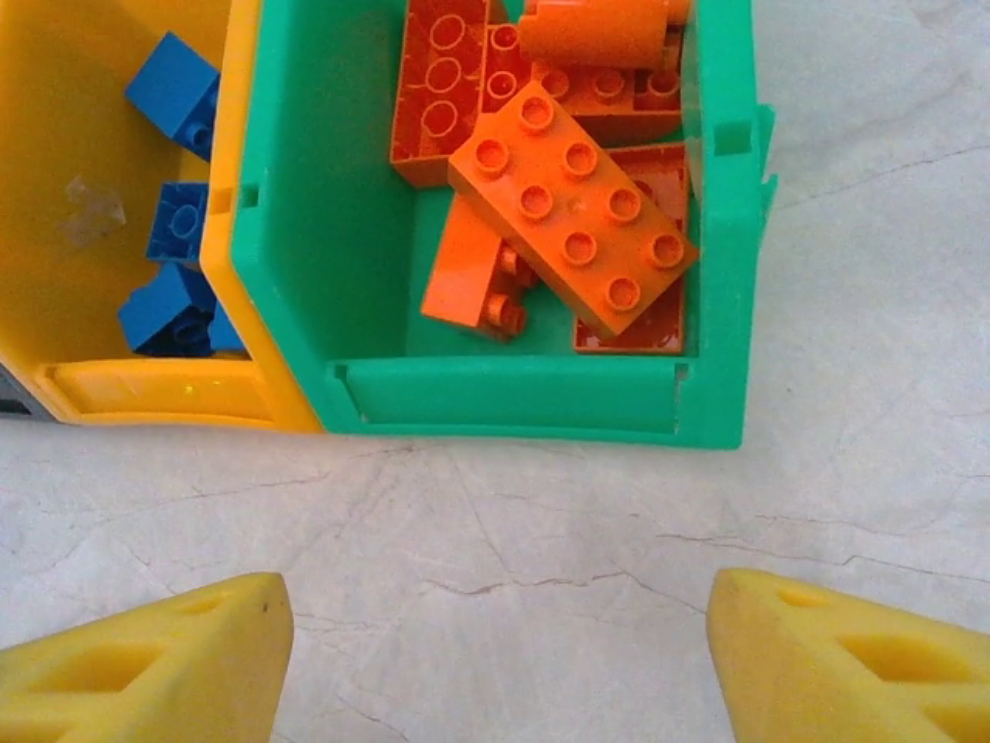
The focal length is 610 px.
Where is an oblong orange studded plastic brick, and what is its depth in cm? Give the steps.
Pixel: (531, 169)
Endpoints: (480, 118), (655, 299)
Size in the image = √((655 - 480)² + (299 - 118)²) = 252 px
Actual size ≈ 6.5 cm
Distance from the camera = focal length × actual size / size in the image = 610 × 6.5 / 252 = 15.7 cm
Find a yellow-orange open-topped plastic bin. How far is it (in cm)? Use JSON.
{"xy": [78, 143], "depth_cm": 22.9}
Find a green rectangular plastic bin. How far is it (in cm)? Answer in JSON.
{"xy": [334, 239], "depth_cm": 17.6}
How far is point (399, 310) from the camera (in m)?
0.21
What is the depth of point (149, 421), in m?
0.21
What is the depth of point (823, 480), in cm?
16.8
